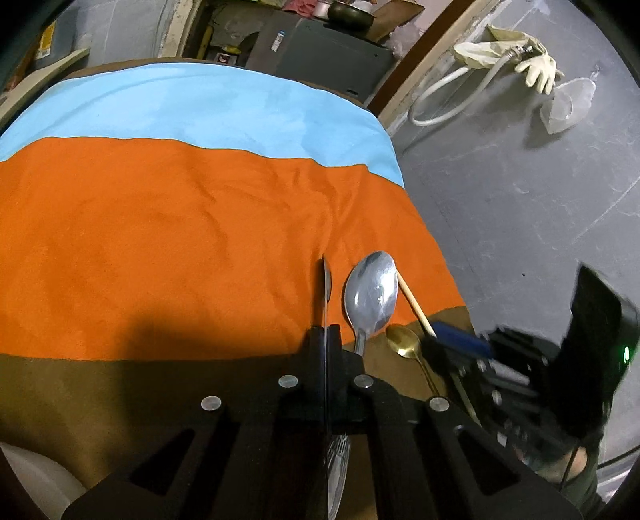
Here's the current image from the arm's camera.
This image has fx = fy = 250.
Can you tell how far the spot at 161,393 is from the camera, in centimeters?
The spot at 161,393 sits about 7.5 cm away.
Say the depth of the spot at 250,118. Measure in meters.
Roughly 0.185 m.
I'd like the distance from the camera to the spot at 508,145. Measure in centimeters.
Somewhere near 47.9 cm.
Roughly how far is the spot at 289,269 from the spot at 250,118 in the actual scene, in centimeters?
Estimated: 15.2 cm.
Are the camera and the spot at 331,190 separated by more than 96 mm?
Yes
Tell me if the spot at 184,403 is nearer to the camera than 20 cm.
Yes
